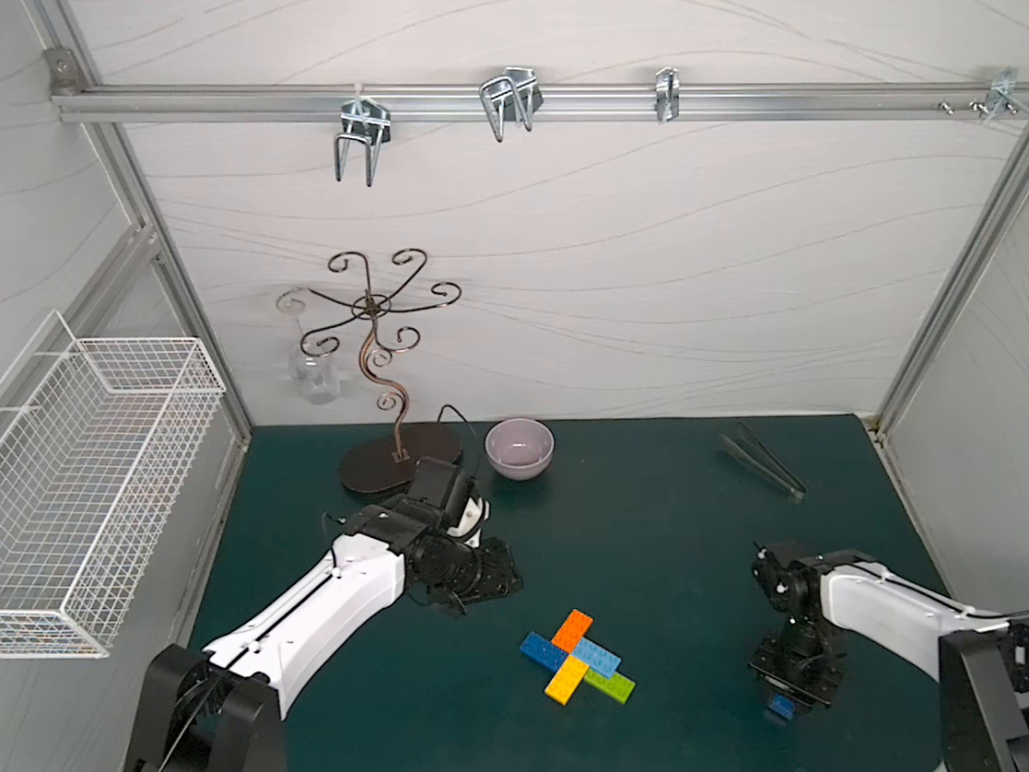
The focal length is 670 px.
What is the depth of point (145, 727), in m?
0.455
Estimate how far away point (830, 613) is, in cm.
67.3
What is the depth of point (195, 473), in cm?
75.0
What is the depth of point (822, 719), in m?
0.885
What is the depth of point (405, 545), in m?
0.605
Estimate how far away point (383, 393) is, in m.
1.062
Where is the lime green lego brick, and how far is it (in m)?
(620, 688), 0.913 m
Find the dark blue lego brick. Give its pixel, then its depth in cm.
(534, 645), 94.1 cm
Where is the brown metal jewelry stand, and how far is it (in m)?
(377, 469), 1.143 m
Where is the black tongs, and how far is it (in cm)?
(778, 474), 115.4 cm
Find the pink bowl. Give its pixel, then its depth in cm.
(518, 450), 115.4 cm
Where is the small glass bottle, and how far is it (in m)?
(315, 376), 1.005 m
